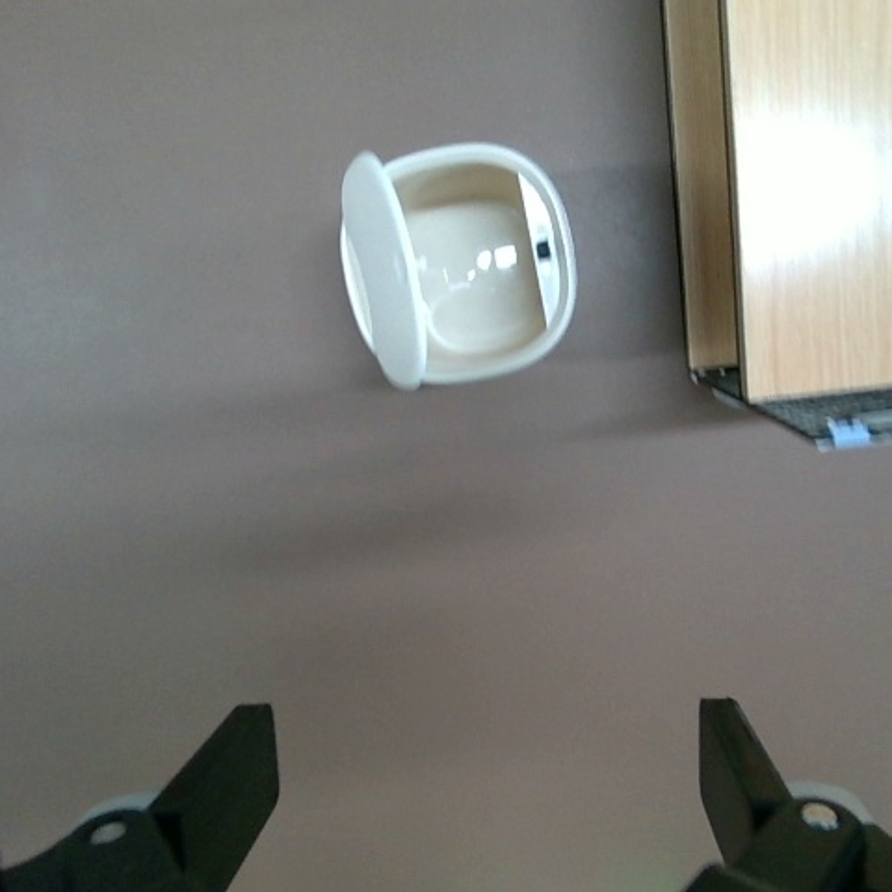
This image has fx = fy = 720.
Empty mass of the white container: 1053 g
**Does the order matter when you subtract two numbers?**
Yes, swapping two different numbers flips the sign of the result.

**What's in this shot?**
An open white container sits on a plain brownish-grey surface near a wooden box-like object, with two dark gripper fingers at the bottom.

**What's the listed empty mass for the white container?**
The white container's empty mass is listed as 1053 g.

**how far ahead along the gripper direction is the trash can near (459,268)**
40.1 cm

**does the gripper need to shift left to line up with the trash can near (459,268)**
Yes

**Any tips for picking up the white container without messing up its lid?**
Grip it by the sturdy outer body rather than the open lid, which could swing or come loose.

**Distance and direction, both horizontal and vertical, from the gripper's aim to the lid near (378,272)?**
8.1 cm left, 11.8 cm up

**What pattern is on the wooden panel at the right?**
Fine, straight wood grain

